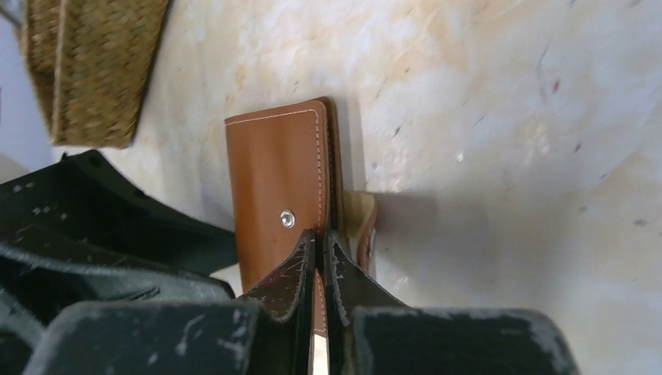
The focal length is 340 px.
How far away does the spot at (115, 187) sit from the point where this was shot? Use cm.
Looks like 19.6 centimetres.

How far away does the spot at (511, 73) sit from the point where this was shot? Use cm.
Looks like 10.5 centimetres.

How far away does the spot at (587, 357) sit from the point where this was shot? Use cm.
Looks like 10.1 centimetres.

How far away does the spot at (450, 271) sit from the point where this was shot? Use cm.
Looks like 12.7 centimetres.

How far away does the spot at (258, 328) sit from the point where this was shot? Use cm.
Looks like 3.4 centimetres.

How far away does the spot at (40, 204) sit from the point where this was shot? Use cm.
Looks like 17.3 centimetres.

